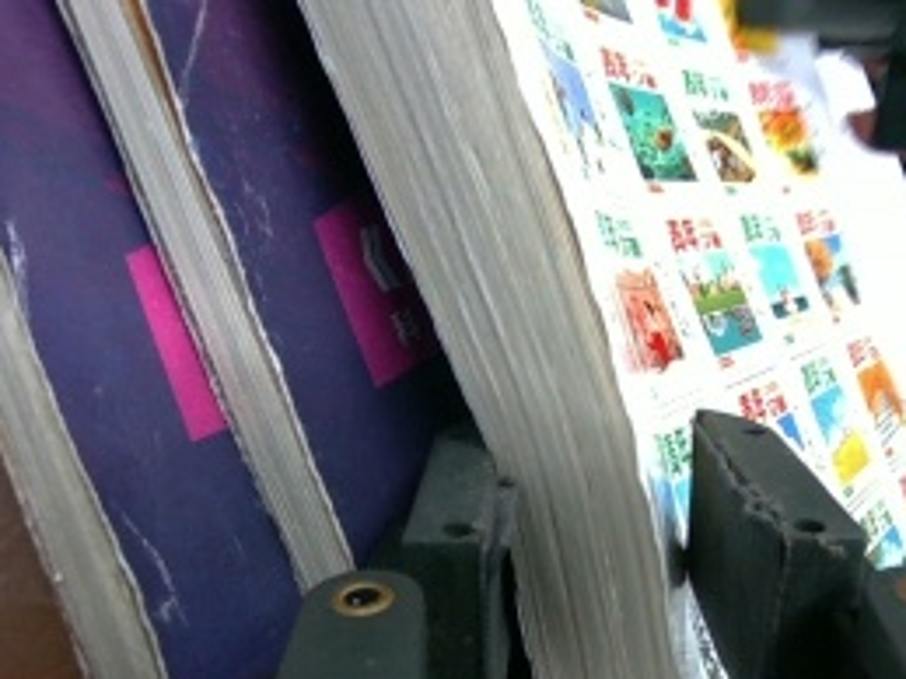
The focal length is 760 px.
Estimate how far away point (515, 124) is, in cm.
8.1
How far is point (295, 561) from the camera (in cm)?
9.2
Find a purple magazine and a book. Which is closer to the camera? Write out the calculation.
Purple magazine: at (208, 558), depth ~ 8.6 cm
Book: at (666, 239), depth ~ 13.4 cm
Depths: 8.6 < 13.4
Closer to the camera: purple magazine
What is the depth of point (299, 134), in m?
0.10
